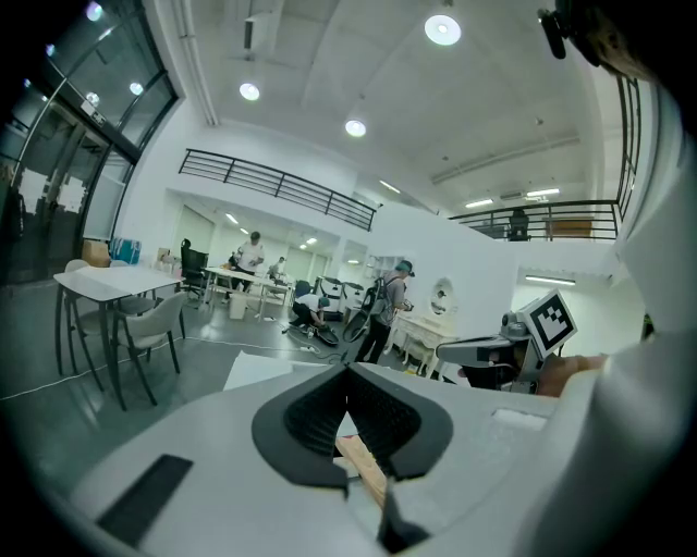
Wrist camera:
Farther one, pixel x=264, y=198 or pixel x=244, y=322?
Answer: Pixel x=264, y=198
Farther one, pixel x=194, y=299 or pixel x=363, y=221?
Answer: Pixel x=363, y=221
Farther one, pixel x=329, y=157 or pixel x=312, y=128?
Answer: Pixel x=329, y=157
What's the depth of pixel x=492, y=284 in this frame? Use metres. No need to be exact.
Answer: 1.7 m
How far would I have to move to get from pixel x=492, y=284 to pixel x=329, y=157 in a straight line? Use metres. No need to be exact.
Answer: 4.9 m
